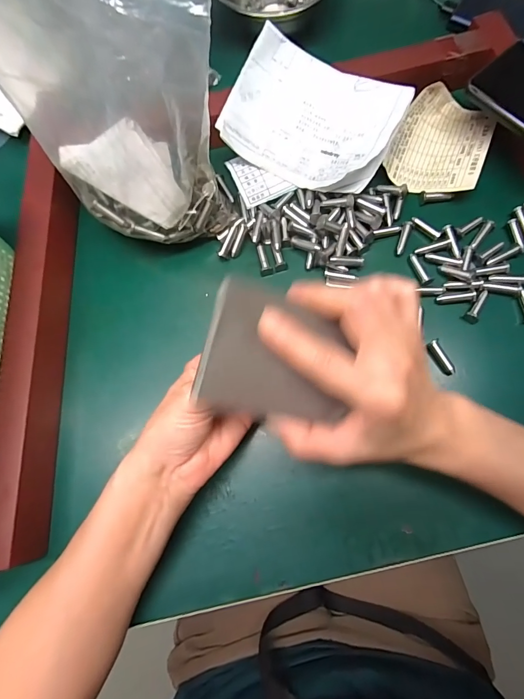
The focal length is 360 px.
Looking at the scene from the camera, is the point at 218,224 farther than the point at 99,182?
Yes

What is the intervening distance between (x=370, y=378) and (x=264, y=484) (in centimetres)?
14.0

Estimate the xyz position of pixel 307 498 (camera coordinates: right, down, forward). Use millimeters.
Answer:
(35, 109, 269)

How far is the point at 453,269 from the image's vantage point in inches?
11.41

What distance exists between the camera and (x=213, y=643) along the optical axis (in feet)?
1.35

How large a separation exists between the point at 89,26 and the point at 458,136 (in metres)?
0.32

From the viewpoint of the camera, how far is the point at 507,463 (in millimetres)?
214

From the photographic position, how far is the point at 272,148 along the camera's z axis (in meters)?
0.32

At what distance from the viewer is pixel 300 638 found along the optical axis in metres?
0.38

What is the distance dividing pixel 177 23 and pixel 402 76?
26.1cm

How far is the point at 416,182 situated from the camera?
0.32m

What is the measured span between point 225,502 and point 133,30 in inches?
11.43

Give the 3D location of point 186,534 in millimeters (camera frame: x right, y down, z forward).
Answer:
(-53, 134, 273)

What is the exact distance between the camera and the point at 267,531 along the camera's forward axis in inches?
10.48

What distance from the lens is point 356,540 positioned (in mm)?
260

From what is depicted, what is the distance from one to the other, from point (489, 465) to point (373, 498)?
0.08 m

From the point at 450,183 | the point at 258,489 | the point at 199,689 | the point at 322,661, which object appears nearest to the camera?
the point at 258,489

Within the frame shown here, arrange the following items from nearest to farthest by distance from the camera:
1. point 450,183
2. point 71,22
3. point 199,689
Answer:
1. point 71,22
2. point 450,183
3. point 199,689

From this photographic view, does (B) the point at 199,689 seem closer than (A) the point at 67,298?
No

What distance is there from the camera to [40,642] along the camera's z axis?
225mm

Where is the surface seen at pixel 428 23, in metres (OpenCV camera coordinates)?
(0.195, -0.381, 0.396)

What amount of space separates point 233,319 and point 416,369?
103mm

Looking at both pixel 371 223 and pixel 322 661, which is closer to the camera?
pixel 371 223
